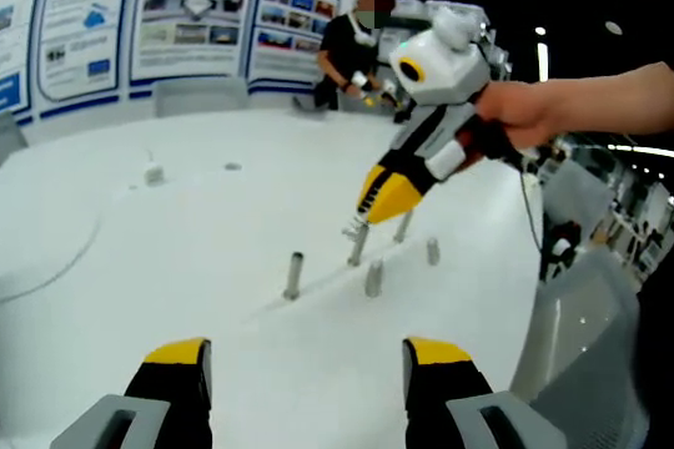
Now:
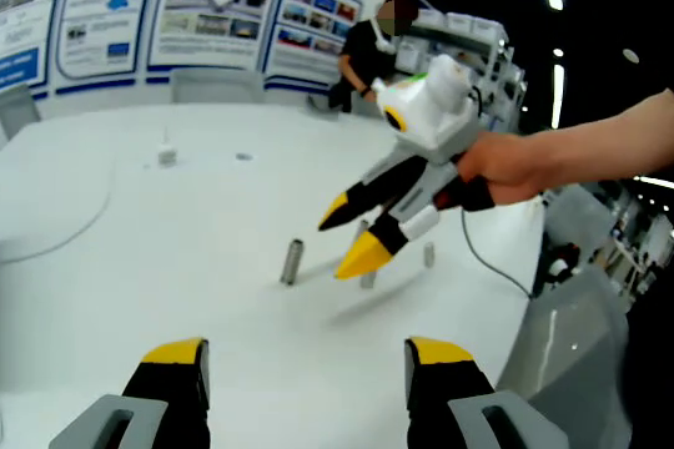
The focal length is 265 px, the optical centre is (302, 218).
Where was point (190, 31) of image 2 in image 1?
[169, 42]
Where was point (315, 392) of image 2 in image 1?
[328, 409]
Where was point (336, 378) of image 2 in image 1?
[349, 392]
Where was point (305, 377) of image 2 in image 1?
[317, 394]
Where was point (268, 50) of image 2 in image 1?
[250, 54]
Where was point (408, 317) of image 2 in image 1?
[417, 319]
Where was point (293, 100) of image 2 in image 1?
[279, 102]
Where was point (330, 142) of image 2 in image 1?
[319, 142]
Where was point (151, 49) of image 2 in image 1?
[132, 63]
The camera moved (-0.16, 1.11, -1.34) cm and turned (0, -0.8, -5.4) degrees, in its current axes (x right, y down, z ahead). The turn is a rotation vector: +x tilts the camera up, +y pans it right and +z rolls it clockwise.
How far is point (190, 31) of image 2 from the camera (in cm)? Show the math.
Match in image 1: (169, 42)
Lens distortion: too large to triangulate
Depth by eye ≈ 153.6 cm
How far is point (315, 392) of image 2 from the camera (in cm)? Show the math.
Match in image 1: (328, 409)
Lens distortion: too large to triangulate
Depth by eye ≈ 18.8 cm
